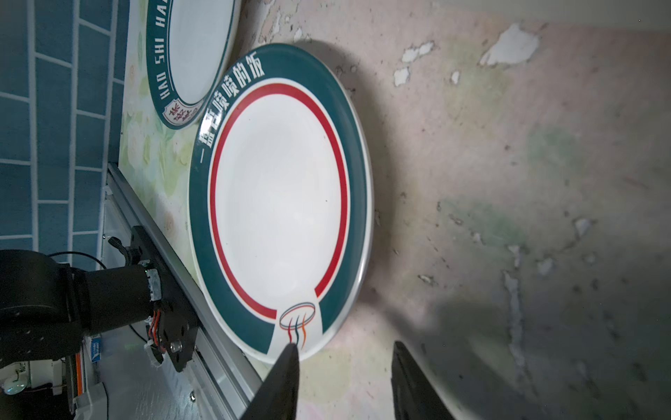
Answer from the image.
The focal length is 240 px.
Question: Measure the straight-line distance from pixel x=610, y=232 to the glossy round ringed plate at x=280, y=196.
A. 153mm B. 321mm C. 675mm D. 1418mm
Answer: A. 153mm

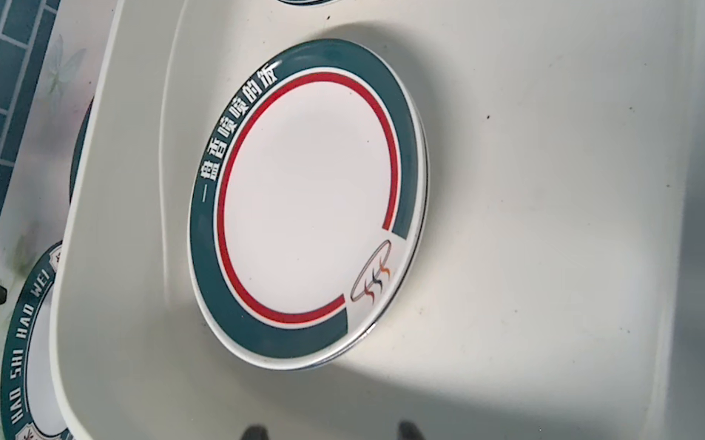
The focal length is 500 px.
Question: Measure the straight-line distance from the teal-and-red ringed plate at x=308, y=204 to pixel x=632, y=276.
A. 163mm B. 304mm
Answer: A. 163mm

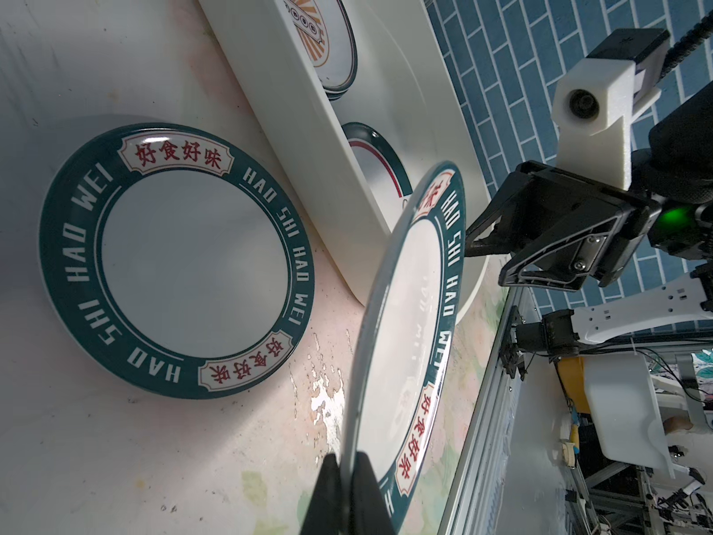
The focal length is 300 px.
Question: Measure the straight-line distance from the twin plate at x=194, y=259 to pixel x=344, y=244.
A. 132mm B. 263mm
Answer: A. 132mm

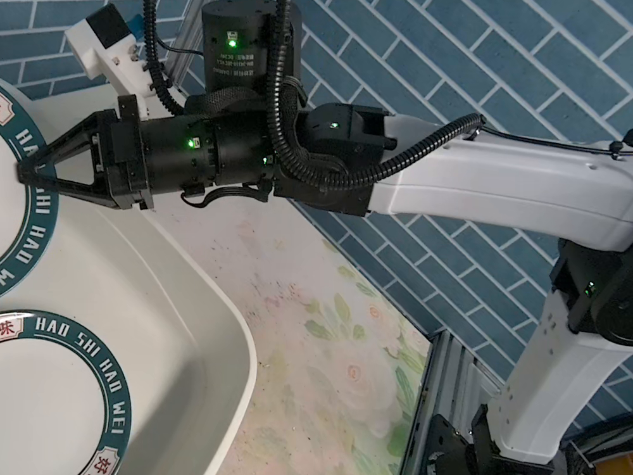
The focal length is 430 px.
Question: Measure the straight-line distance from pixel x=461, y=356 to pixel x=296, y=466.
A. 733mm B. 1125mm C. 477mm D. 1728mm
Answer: C. 477mm

